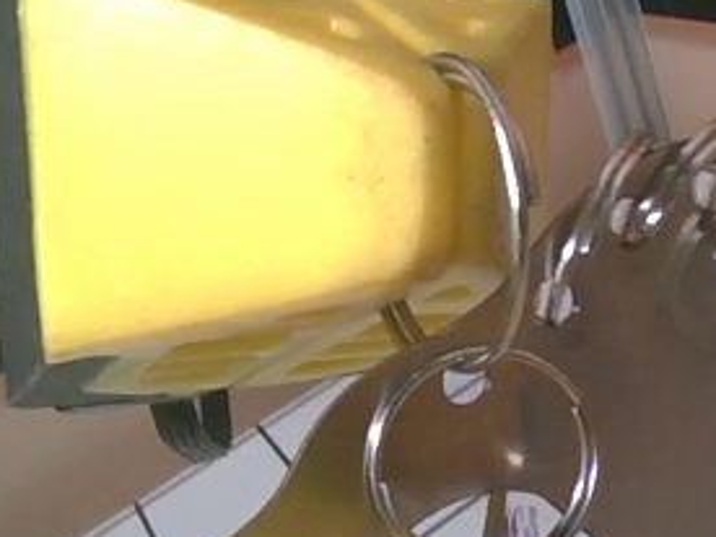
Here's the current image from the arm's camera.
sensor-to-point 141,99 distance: 83 mm
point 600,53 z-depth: 837 mm
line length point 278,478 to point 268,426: 64 mm
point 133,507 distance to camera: 728 mm
